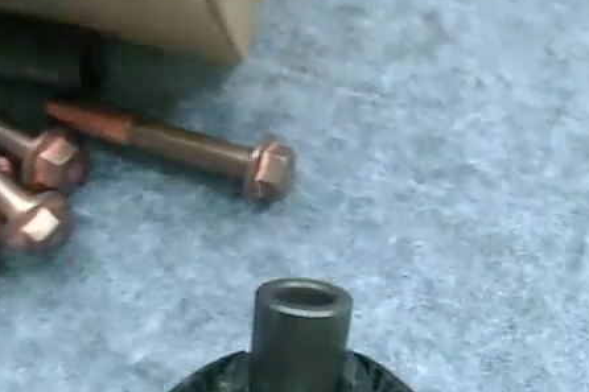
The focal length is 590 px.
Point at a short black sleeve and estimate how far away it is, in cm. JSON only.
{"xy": [300, 334], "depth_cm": 10.8}
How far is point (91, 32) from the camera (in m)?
0.168
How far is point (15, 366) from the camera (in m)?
0.180
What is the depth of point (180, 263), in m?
0.177
